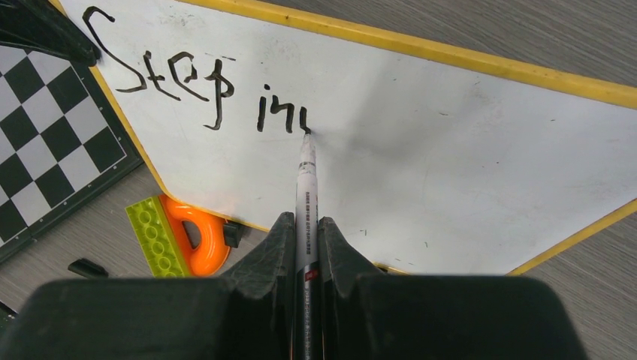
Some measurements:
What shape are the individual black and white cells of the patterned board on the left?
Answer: The individual cells are square.
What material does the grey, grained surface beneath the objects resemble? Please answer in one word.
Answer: Wood
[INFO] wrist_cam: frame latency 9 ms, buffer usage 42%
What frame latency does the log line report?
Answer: 9 ms
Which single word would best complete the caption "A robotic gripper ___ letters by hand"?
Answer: Writes
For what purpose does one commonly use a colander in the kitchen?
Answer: Draining water from food
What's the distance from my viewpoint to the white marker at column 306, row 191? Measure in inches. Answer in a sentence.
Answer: The distance between the lens and the white marker at column 306, row 191 is 5.7 inches.
